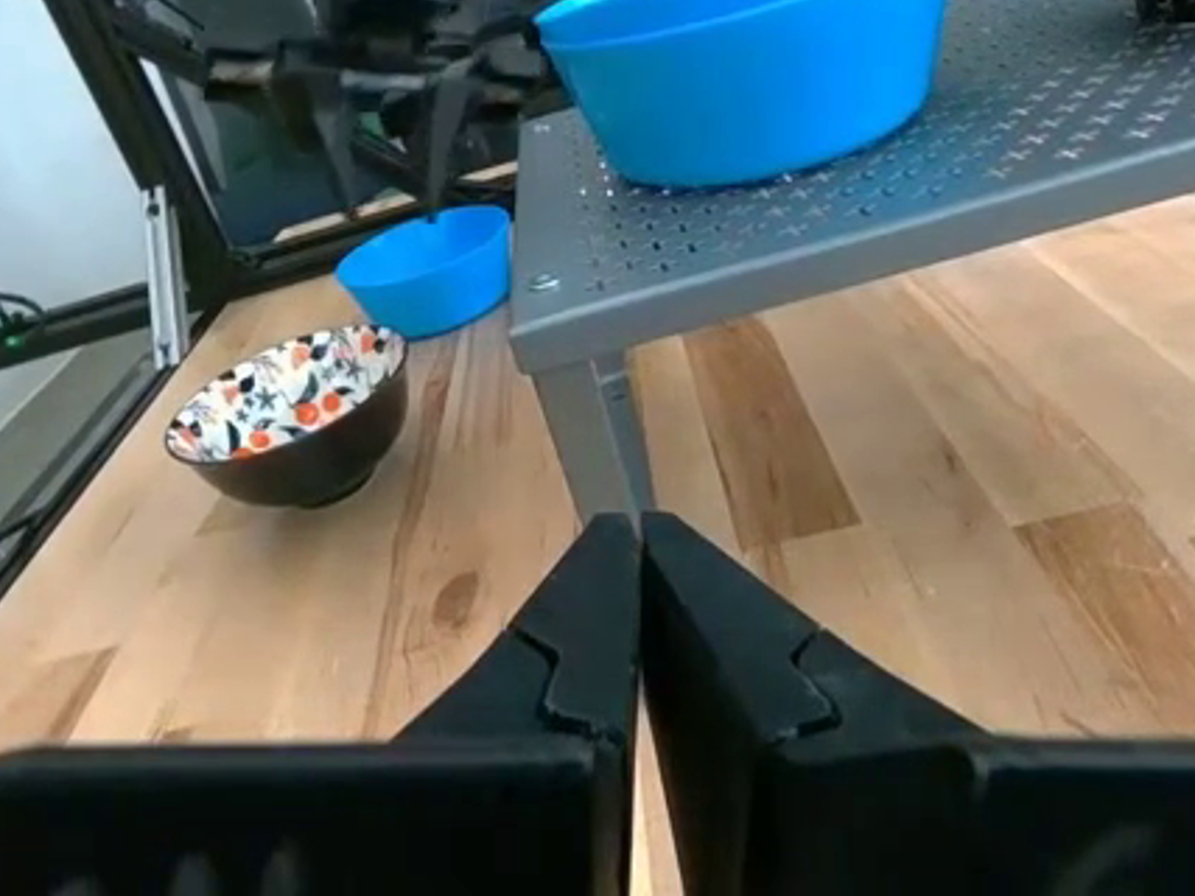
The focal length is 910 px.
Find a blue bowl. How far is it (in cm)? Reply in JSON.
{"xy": [729, 99], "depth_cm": 23.2}
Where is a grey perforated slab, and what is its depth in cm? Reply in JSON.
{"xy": [1095, 113], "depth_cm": 22.9}
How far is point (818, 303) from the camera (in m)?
0.47
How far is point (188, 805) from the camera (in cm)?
3.5
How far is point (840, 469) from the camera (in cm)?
35.5
